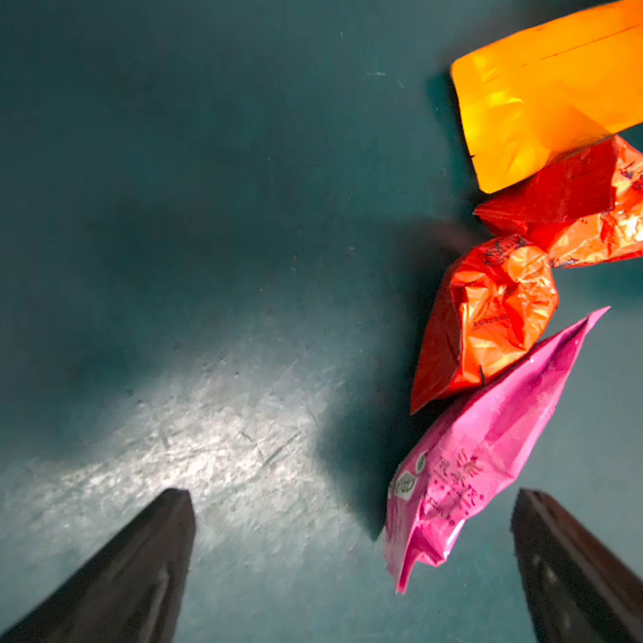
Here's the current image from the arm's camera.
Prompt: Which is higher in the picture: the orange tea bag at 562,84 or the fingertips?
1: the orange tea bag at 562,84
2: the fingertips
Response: 1

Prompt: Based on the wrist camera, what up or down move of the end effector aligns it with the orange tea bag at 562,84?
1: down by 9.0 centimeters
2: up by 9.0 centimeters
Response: 2

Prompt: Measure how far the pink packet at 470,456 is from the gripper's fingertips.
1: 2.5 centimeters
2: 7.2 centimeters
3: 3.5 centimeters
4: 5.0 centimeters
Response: 2

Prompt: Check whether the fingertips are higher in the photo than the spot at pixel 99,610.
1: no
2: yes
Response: 2

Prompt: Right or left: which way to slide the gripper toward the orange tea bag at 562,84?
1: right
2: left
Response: 1

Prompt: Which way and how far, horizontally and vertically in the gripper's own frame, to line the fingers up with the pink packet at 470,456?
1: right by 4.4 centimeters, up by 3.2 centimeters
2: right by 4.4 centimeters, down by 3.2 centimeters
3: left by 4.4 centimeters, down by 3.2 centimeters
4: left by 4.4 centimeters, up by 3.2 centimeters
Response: 2

